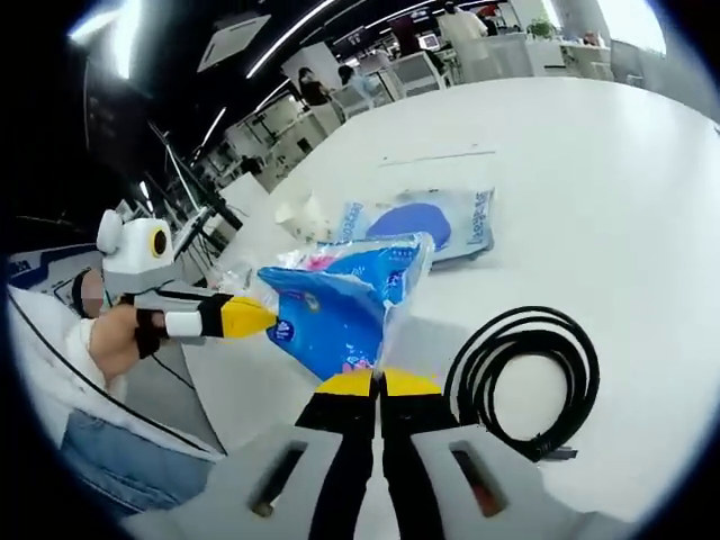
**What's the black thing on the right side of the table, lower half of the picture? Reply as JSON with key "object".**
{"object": "coiled cable"}

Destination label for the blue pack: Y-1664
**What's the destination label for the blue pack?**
The blue pack's destination label is Y-1664.

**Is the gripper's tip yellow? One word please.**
Yes

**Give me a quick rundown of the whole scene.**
A white table in an office holds some plastic-wrapped packs and a coil of black cable, with two yellow-tipped grippers working at a blue pack. Someone's hand is at the gripper on the left. People and desks are visible in the background.

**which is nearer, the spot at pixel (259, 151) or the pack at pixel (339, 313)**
The pack at pixel (339, 313).

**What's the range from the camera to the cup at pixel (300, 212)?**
Around 30.6 cm.

